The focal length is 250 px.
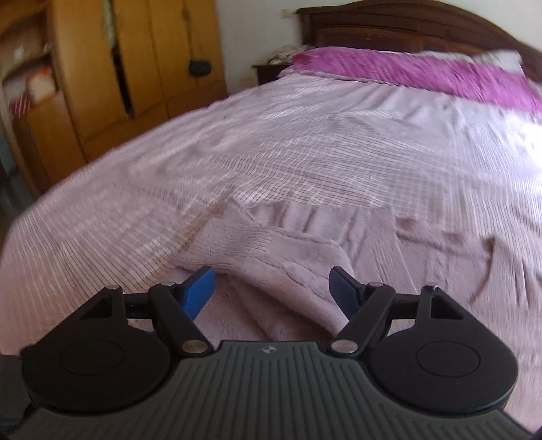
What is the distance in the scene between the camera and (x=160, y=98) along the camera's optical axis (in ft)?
6.13

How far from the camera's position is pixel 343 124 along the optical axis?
0.57 meters

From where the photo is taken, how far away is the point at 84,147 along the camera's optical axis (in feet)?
4.84

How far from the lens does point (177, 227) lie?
0.31 metres

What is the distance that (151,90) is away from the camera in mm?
1763

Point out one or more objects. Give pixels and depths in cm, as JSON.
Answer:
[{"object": "wooden wardrobe", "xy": [112, 68], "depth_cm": 140.8}, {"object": "sweater", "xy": [304, 250], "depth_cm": 20.4}]

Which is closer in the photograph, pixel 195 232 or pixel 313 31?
pixel 195 232

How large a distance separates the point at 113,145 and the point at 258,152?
5.728 ft

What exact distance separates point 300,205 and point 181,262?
0.16 meters

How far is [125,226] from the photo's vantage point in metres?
0.32

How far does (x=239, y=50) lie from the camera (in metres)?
2.14

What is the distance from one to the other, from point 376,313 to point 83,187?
0.60 m

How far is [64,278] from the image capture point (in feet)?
0.80

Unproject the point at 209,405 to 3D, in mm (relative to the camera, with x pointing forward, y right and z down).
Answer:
(39, -12, 39)

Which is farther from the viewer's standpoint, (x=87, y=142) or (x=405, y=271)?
(x=87, y=142)

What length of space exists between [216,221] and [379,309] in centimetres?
24.0

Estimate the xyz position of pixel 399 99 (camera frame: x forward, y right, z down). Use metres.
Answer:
(0.795, 0.481, -0.423)

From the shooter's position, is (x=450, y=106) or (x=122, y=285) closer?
(x=122, y=285)
